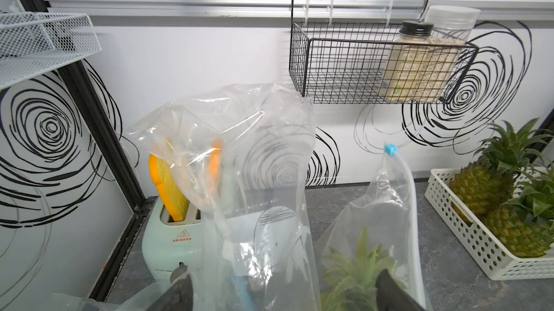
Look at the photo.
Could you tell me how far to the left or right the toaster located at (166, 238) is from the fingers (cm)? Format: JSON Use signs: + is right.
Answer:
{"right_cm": -16.1}
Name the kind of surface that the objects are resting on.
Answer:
A grey countertop
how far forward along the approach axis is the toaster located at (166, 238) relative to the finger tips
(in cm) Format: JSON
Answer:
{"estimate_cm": 16.3}
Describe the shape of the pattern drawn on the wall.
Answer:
Concentric, swirling circles
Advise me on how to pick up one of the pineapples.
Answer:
Grip it firmly around the body and watch out for the spiky leaves.
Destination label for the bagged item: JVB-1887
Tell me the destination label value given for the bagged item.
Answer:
The destination label for the bagged item is JVB-1887.
